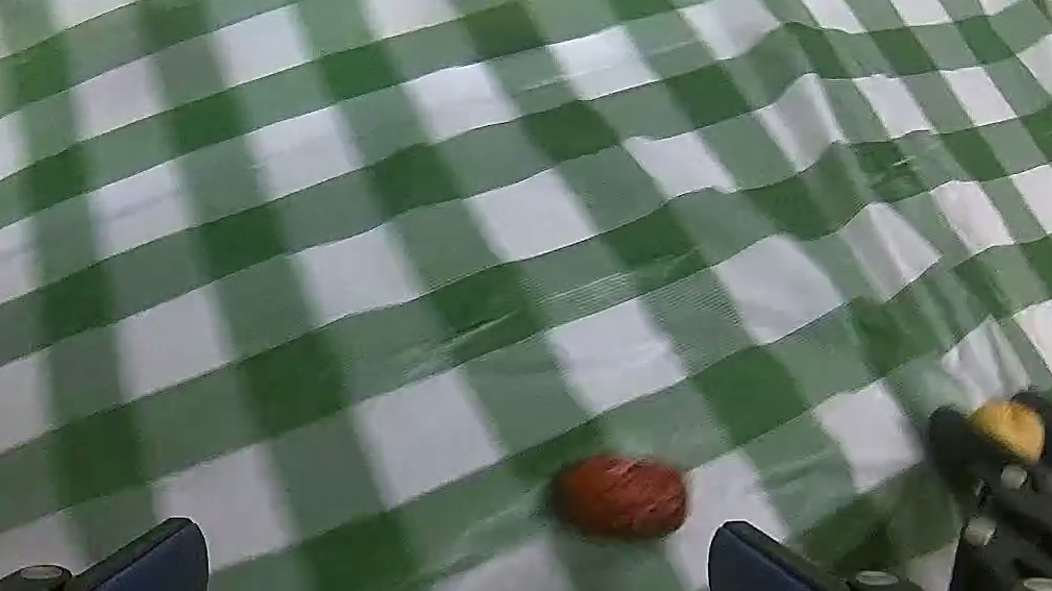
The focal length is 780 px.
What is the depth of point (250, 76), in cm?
28.1
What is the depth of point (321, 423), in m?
0.21
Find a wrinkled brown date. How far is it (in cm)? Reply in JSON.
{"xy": [610, 497], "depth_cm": 18.9}
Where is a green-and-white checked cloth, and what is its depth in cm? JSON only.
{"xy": [286, 97], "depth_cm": 27.7}
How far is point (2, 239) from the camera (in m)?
0.25
